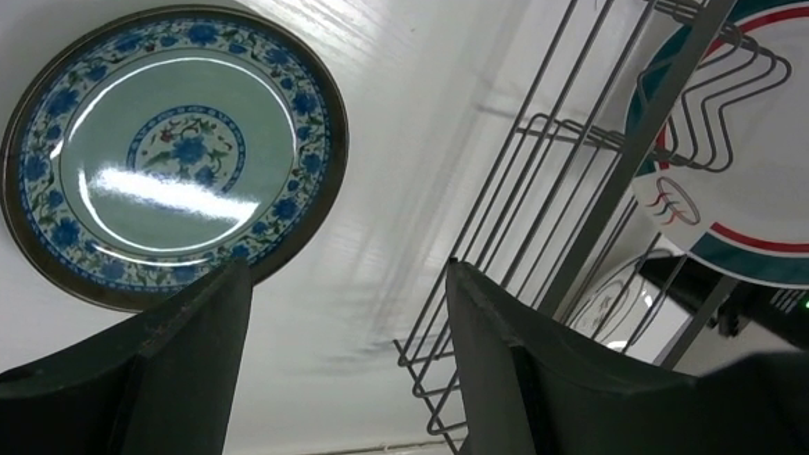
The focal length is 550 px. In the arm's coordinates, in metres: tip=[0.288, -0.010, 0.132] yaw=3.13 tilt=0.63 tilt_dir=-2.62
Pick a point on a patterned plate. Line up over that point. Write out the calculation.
Patterned plate: at (175, 146)
Going straight down, the gripper lands at: (199, 113)
Error right in the image ≈ -0.013 m
Error up in the image ≈ -0.013 m
Image right, in the arm's axes = (cos(yaw), sin(yaw)) = (cos(3.13), sin(3.13)) = (-1.000, 0.012)
Image up, in the arm's axes = (-sin(yaw), cos(yaw)) = (-0.012, -1.000)
Move = error right × image right + error up × image up = -0.013 × (-1.000, 0.012) + (-0.013) × (-0.012, -1.000) = (0.013, 0.013) m
Target = tip + move = (0.288, -0.010) + (0.013, 0.013) = (0.301, 0.003) m
Length of the move = √(0.013² + 0.013²) = 0.018 m
Lined up already (within 0.02 m)? 0.018 < 0.02, so yes
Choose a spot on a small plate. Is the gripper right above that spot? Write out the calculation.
Small plate: at (733, 211)
Going straight down, the gripper lands at: (199, 113)
Error right in the image ≈ 0.319 m
Error up in the image ≈ -0.109 m
Image right, in the arm's axes = (cos(yaw), sin(yaw)) = (cos(3.13), sin(3.13)) = (-1.000, 0.012)
Image up, in the arm's axes = (-sin(yaw), cos(yaw)) = (-0.012, -1.000)
Move = error right × image right + error up × image up = 0.319 × (-1.000, 0.012) + (-0.109) × (-0.012, -1.000) = (-0.318, 0.113) m
Target = tip + move = (0.288, -0.010) + (-0.318, 0.113) = (-0.030, 0.103) m
Length of the move = √((-0.318)² + 0.113²) = 0.337 m
Lined up (within 0.02 m)? 0.337 ≥ 0.02, so no
